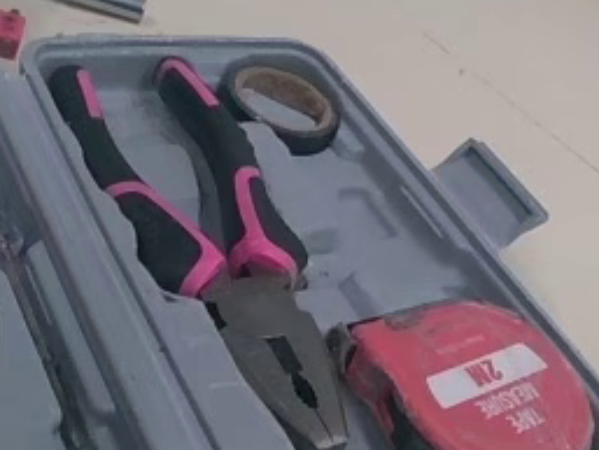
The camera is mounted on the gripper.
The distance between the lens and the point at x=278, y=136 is 0.315 m.
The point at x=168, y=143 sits 0.290 m from the camera.
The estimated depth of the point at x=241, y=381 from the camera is 0.222 m.
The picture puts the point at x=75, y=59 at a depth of 0.297 m.
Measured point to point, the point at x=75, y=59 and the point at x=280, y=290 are 0.111 m apart.
